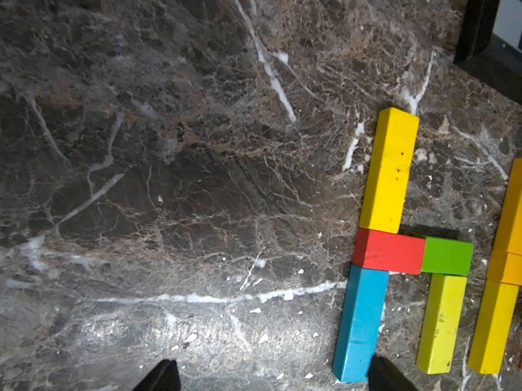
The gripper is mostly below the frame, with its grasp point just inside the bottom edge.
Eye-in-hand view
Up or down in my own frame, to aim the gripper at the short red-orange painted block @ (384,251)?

You'd move down.

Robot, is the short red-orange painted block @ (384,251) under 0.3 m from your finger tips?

Yes

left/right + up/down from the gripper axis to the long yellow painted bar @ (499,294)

Shift 23.2 cm right and 9.0 cm down.

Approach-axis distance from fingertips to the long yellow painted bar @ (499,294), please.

The long yellow painted bar @ (499,294): 14.0 cm.

